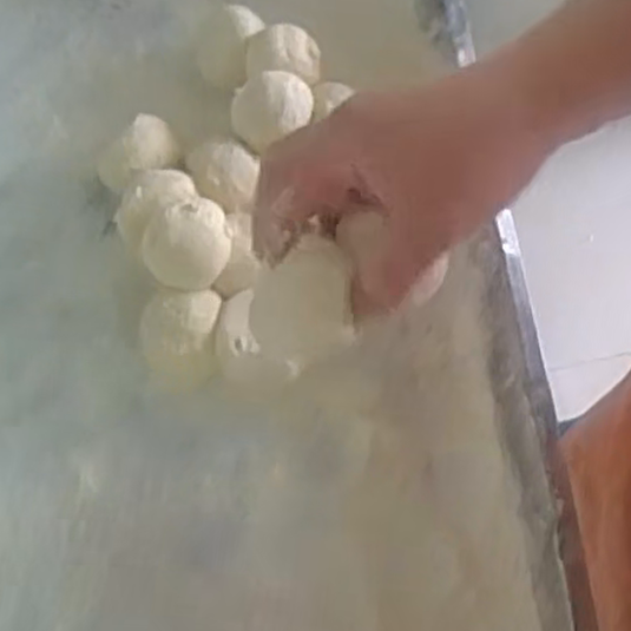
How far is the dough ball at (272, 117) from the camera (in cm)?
50.0
